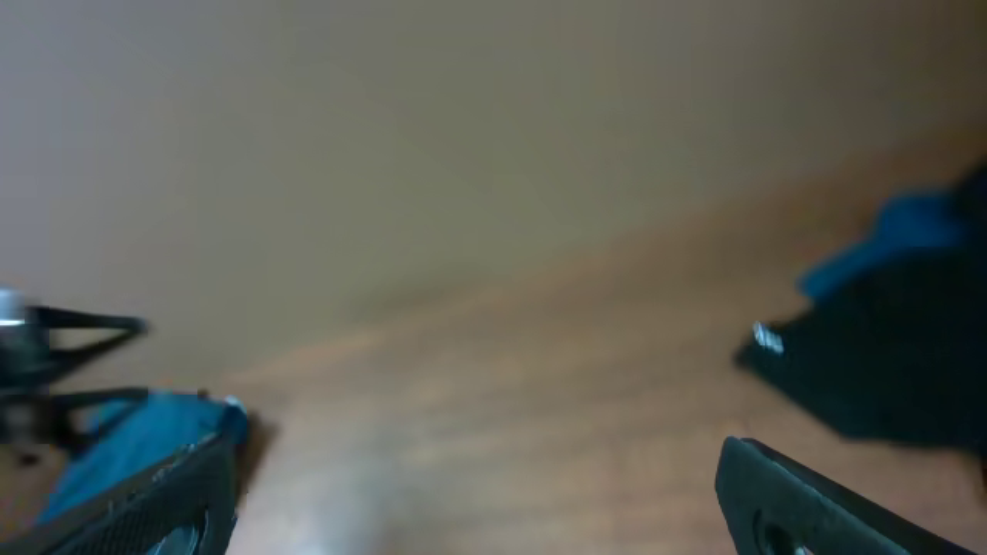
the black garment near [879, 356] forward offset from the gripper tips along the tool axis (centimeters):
26
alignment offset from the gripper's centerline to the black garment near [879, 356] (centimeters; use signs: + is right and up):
30, -15
